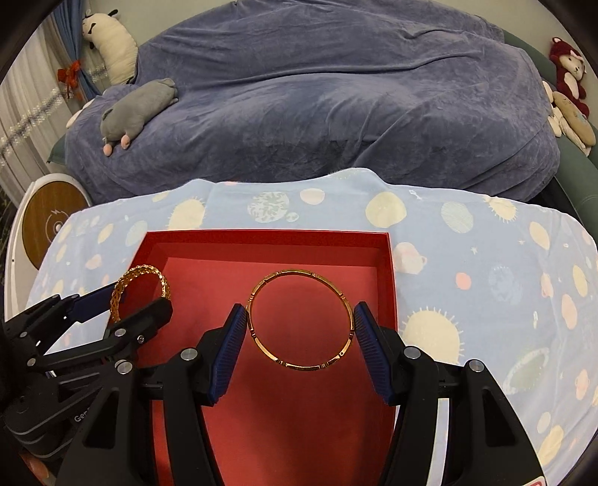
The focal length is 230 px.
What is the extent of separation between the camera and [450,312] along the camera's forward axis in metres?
0.172

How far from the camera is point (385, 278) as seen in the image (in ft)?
0.551

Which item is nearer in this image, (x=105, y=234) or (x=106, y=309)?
(x=106, y=309)

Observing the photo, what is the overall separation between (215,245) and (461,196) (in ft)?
0.996

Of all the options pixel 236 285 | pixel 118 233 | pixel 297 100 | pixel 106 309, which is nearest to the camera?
pixel 106 309

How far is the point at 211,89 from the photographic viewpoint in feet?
2.750

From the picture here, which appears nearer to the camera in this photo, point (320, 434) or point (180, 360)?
point (180, 360)

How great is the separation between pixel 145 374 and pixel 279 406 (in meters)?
0.118

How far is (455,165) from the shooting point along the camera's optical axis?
580 mm

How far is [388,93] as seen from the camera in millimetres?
561

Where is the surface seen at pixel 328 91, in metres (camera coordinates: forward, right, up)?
(0.591, 0.087, 0.497)

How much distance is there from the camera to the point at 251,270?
22.2 centimetres

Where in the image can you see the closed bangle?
(299, 276)

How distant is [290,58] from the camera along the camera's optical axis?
71.7cm

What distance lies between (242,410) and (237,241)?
14.7cm

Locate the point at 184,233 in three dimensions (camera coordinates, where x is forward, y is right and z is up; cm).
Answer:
(20.5, -11.2, 1.7)

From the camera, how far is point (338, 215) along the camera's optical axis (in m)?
0.250

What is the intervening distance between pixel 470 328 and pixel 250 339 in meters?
0.198
